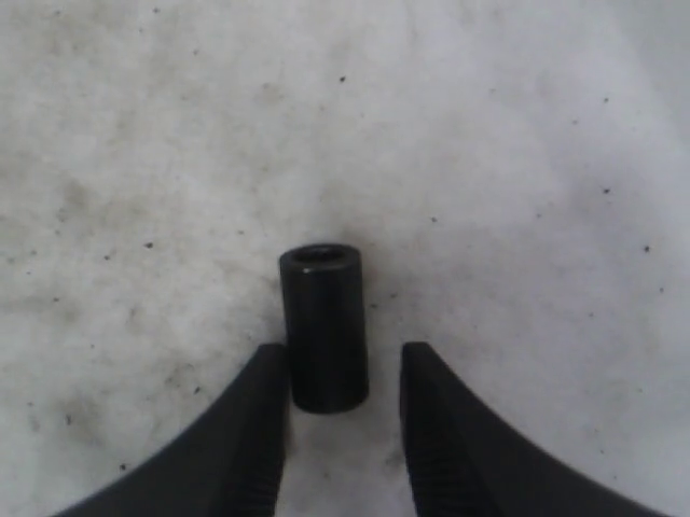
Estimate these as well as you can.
### How far back from the lens is the spot at (472, 130)?
12.0 cm

### camera to the black sleeve at pixel (322, 326) distance pls
11.0 cm

### Less than 5 cm from the camera: is that where the spot at (183, 150) is? Yes or no?
No

### Could you estimate how far the spot at (331, 42) is from the camera?
11.3 cm

### How far away from the viewer does the spot at (323, 212) sit?
12.1 cm

### How far does the spot at (57, 67) lie from the point of view of this shot?
10.9 cm

### how far is the black sleeve at pixel (322, 326) from the spot at (528, 139) in real life
6.3 cm

### Depth of the spot at (673, 108) from the viewer?
12.3 cm

